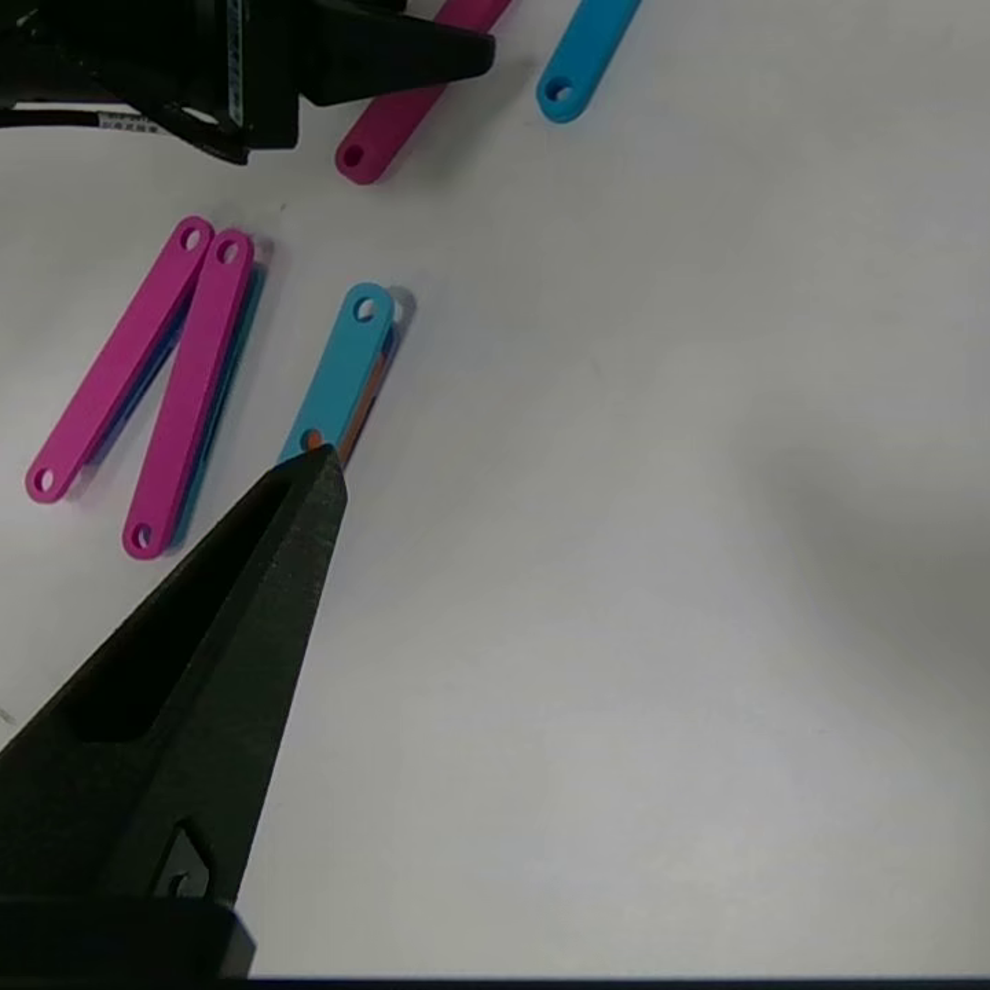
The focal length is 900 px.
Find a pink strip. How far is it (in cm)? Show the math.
Pixel: (191, 393)
Edges: (141, 559), (239, 231)
Span in pixels = sqrt((239 - 141)^2 + (559 - 231)^2) = 342 px
Actual span ≈ 13.0 cm
Depth = focal length * actual span / span in pixels = 900 * 13.0 / 342 = 34.2 cm
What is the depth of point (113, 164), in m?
0.383
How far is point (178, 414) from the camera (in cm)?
33.5
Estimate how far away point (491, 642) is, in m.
0.294
